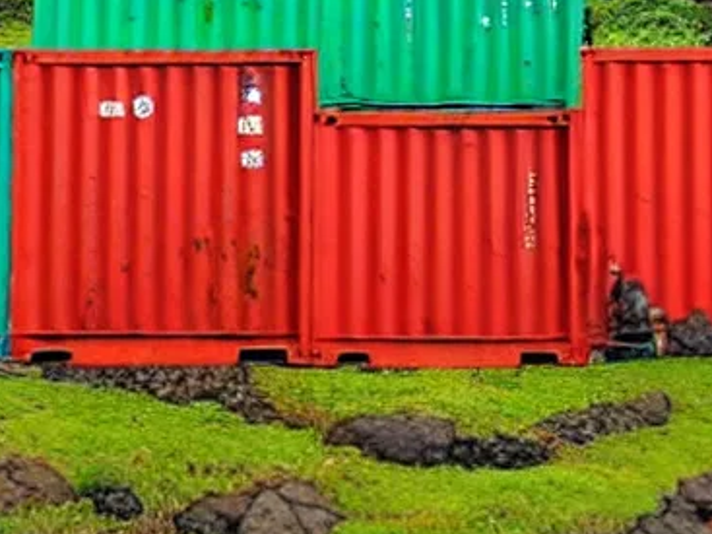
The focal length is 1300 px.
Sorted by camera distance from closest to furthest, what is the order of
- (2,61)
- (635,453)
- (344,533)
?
(344,533)
(635,453)
(2,61)

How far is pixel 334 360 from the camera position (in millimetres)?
10175

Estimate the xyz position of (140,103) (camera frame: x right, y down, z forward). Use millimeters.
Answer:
(-1700, -1286, 10137)

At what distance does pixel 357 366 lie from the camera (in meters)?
10.2

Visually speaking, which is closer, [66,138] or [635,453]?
[635,453]

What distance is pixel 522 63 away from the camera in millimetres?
10756

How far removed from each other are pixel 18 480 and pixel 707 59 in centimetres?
645

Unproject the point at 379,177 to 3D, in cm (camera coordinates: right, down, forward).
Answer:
(18, -71, 1031)

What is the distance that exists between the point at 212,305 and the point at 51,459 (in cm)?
257

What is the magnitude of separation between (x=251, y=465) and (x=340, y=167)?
3145mm

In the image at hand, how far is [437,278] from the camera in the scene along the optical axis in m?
10.3

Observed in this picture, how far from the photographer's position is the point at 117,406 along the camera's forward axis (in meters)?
8.89

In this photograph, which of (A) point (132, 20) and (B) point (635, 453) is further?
(A) point (132, 20)

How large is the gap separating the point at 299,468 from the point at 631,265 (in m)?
3.94

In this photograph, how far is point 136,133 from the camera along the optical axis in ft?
33.3

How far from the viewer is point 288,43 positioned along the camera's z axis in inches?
468

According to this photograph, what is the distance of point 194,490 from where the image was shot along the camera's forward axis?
750 cm

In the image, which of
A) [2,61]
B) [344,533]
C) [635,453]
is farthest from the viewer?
[2,61]

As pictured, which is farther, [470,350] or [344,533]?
[470,350]

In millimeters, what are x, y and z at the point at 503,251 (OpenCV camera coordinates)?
(1161, -125, 10312)

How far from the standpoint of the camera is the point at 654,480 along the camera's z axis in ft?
26.2

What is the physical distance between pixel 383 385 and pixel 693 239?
2.99m

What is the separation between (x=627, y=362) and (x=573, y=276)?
0.79 meters
